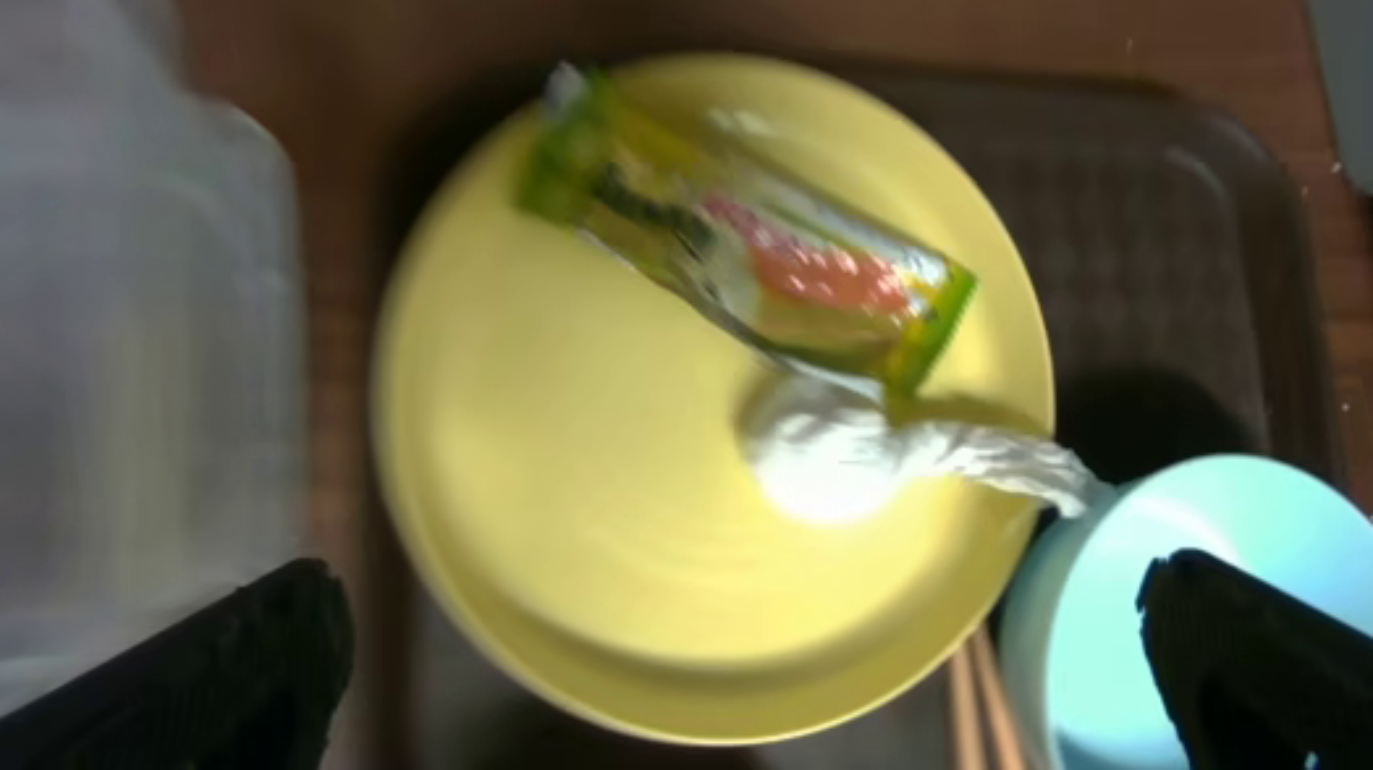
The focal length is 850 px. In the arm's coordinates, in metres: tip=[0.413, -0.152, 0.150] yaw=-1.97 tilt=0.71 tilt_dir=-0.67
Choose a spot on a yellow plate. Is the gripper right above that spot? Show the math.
Yellow plate: pixel (719, 624)
Spot straight below the gripper: (614, 533)
Gap right in the picture: about 0.030 m
Gap up in the picture: about -0.025 m
Picture right, in the arm's axes = (cos(yaw), sin(yaw)) = (cos(-1.97), sin(-1.97)) = (-0.389, -0.921)
Picture up, in the arm's axes = (-sin(yaw), cos(yaw)) = (0.921, -0.389)
Move = gap right * picture right + gap up * picture up = 0.030 * (-0.389, -0.921) + (-0.025) * (0.921, -0.389) = (-0.035, -0.018) m
New position = tip + move = (0.413, -0.152) + (-0.035, -0.018) = (0.378, -0.170) m
Distance to move = sqrt((-0.035)^2 + (-0.018)^2) = 0.039 m
Lined up (within 0.02 m)? 0.039 >= 0.02, so no
